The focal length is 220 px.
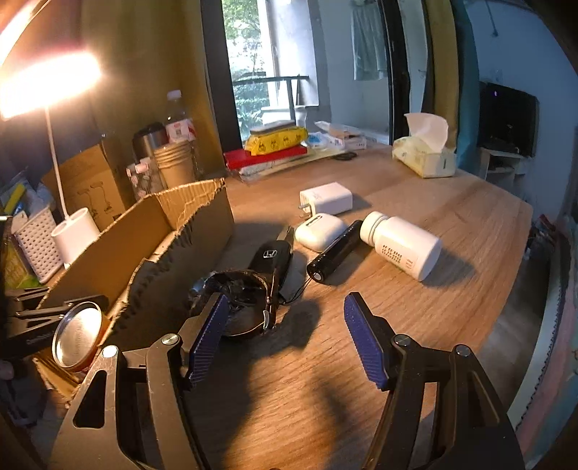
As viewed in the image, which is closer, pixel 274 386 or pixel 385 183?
pixel 274 386

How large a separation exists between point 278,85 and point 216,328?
2.560 metres

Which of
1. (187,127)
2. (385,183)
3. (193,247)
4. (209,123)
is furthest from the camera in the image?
(209,123)

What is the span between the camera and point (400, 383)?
4.9 cm

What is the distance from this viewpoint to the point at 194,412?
107 millimetres

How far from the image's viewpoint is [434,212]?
0.259 metres

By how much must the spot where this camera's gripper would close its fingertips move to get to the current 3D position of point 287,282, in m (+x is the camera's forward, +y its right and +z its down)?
(0.073, 0.002, 0.006)

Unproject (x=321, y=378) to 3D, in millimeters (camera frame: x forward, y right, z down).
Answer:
(125, 24, 94)

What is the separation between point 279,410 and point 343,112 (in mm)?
2547

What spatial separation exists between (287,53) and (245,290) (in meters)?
2.771

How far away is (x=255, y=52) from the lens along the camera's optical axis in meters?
2.009

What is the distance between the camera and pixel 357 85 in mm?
1920

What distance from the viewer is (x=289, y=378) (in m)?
0.128

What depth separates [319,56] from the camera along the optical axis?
5.532ft

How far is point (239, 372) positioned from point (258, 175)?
386mm

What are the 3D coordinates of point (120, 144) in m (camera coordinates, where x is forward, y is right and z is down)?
(0.359, -0.360, -0.200)

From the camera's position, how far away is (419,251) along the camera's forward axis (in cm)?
15.7

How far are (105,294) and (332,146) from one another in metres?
0.533

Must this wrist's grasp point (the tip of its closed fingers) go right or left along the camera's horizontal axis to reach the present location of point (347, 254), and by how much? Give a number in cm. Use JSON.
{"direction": "right", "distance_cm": 5.9}

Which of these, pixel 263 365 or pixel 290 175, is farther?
pixel 290 175

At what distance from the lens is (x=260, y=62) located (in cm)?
209.9

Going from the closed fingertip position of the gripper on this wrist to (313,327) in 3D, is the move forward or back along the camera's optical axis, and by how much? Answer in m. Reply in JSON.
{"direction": "forward", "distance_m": 0.030}

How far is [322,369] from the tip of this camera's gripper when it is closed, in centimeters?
5.9

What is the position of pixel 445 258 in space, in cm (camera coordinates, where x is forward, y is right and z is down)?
(19.0, 16.9, 2.3)

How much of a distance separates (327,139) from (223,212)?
39.1cm

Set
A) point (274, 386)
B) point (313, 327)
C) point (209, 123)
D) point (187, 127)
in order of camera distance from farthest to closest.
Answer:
point (209, 123)
point (187, 127)
point (313, 327)
point (274, 386)

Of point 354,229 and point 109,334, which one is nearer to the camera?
point 109,334
